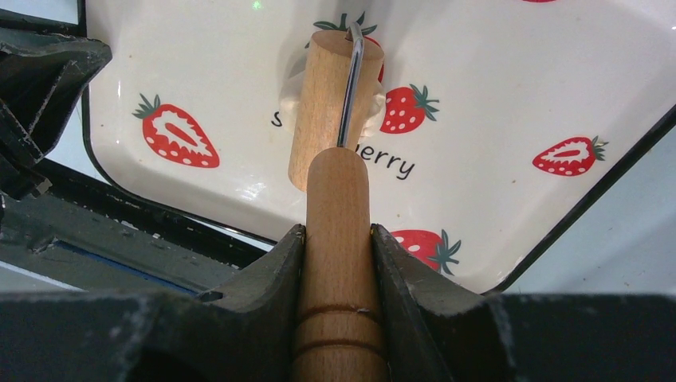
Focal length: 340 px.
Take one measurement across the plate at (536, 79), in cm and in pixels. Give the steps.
True span ≈ 37.9 cm
Edge pixels: (89, 146), (631, 146)
Span in pixels = 631 - 89 = 542 px
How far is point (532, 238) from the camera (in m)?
0.278
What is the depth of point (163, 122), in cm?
24.1
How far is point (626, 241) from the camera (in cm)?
27.6
